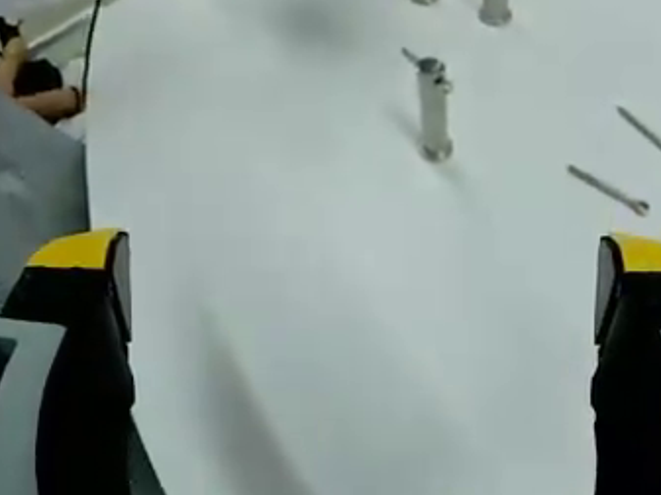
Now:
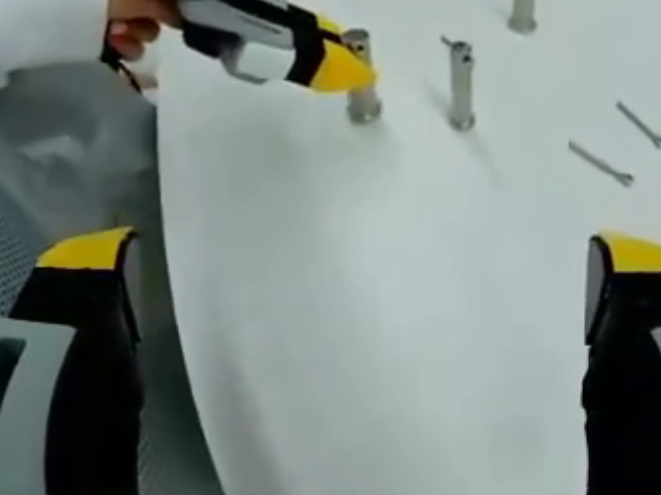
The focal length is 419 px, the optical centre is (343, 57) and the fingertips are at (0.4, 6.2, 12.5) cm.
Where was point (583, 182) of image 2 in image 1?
[588, 212]
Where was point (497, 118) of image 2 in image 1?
[478, 140]
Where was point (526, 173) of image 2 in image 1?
[522, 212]
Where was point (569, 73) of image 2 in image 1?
[558, 74]
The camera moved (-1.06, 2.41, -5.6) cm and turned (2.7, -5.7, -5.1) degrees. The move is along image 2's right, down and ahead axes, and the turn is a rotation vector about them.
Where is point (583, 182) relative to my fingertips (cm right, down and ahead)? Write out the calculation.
Same point in image 1: (588, 212)
Lens distortion: too large to triangulate
Depth by eye ≈ 21.5 cm
Right of the camera ≈ 14.4 cm
Down from the camera ≈ 7.5 cm
Offset = (right, down, depth) − fingertips = (14.4, 7.5, 21.5) − (0.4, 6.2, 12.5) = (14.0, 1.3, 9.0) cm
If I closed now, would that point be between the fingertips? no
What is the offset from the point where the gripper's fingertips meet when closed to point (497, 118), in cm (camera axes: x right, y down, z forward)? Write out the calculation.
Same point in image 1: (478, 140)
Lens distortion: small
Corrected for the turn = (478, 140) rotated by (-2.7, 5.7, 5.1) degrees = (518, 178)
Parallax in y = 178 − 118 = 60 px
Pixels from centre = 178 − 57 = 121 px
Depth = (focal length × move down − pixels from centre × move ahead) / parallax = (419 × 2.41 − 121 × (-5.6)) / 60 = (1009.79 − (-677.6)) / 60 = 1687.39 / 60 = 28.1 cm
Right of the camera ≈ 10.9 cm
Down from the camera ≈ 4.3 cm
Offset = (right, down, depth) − fingertips = (10.9, 4.3, 28.1) − (0.4, 6.2, 12.5) = (10.5, -1.9, 15.6) cm
If I closed now, would that point be between the fingertips? no
